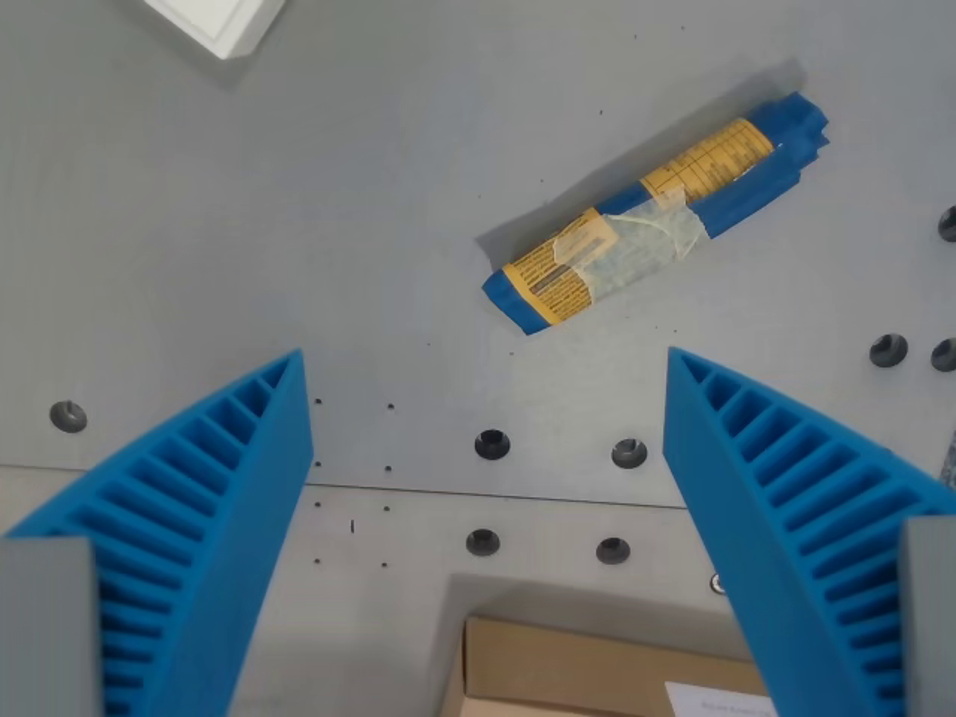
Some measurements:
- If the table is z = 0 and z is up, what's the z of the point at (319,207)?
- 0.0 inches
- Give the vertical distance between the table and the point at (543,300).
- 1.1 inches
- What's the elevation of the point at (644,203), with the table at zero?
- 1.0 inches
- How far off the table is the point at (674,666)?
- 0.6 inches
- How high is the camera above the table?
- 15.7 inches
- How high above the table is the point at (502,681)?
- 1.9 inches
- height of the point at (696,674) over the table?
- 0.7 inches
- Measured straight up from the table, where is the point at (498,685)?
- 2.0 inches
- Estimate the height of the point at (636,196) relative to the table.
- 0.8 inches
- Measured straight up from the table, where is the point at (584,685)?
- 1.6 inches
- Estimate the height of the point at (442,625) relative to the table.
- 0.0 inches
